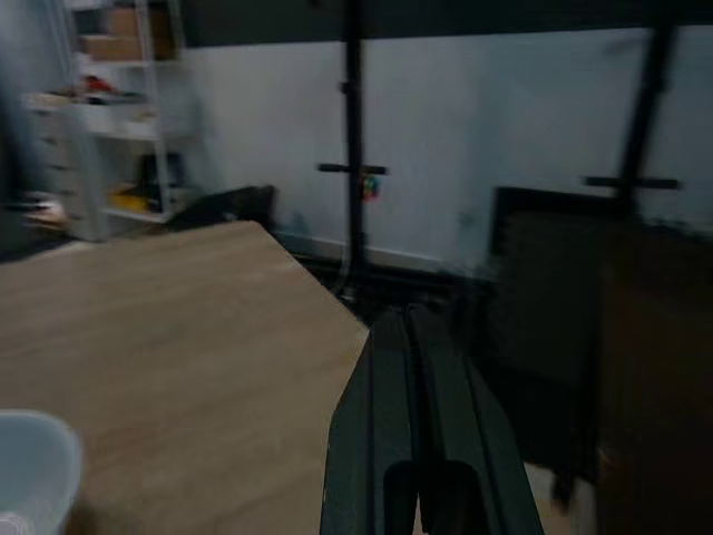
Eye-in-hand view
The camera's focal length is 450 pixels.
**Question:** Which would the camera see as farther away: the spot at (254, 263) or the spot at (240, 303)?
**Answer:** The spot at (254, 263)

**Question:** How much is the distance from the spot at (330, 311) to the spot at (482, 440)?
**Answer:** 15.4 inches

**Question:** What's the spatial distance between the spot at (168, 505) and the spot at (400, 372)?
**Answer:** 9.5 inches

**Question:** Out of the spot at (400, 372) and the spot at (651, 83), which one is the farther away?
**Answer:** The spot at (651, 83)

